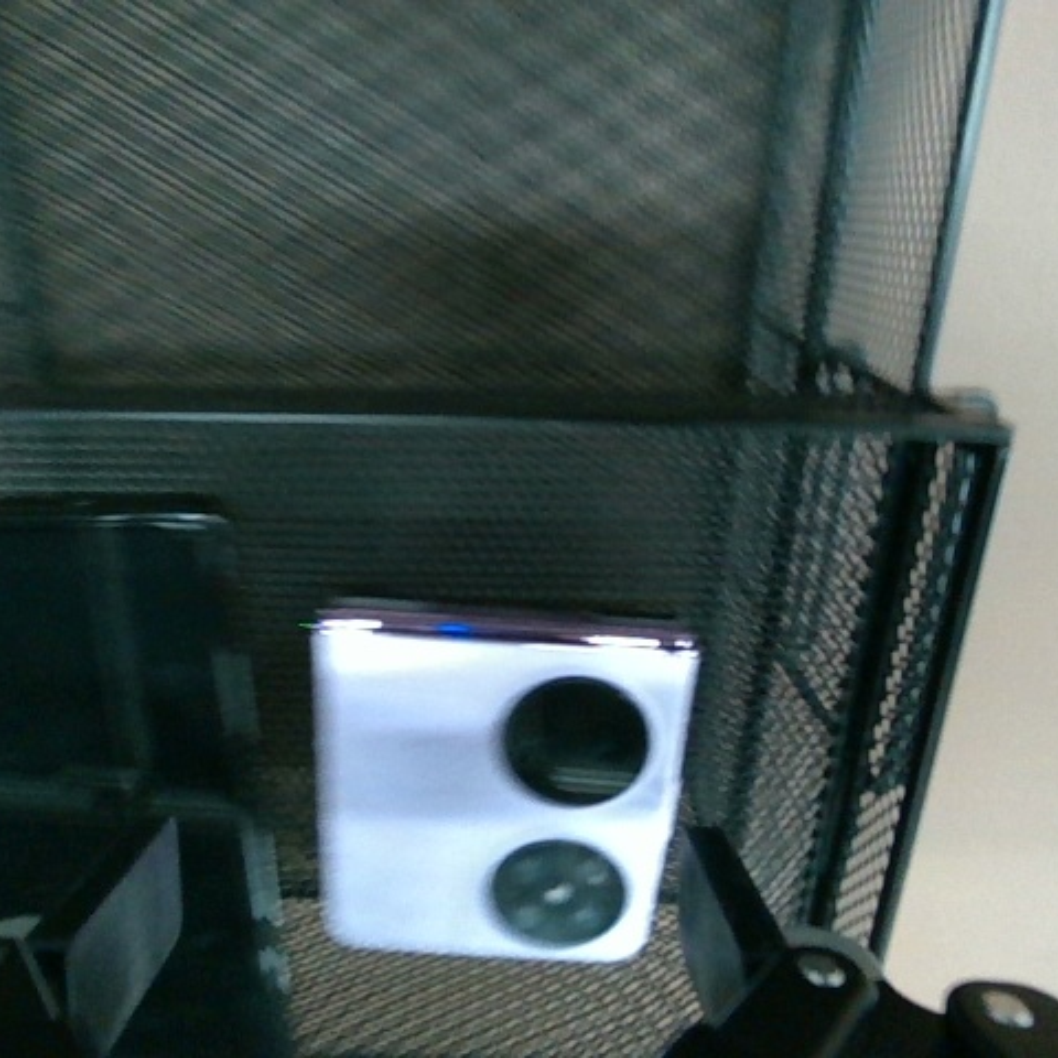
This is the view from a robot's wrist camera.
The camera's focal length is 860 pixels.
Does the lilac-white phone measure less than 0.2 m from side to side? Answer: Yes
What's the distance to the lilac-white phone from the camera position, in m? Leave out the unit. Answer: 0.179
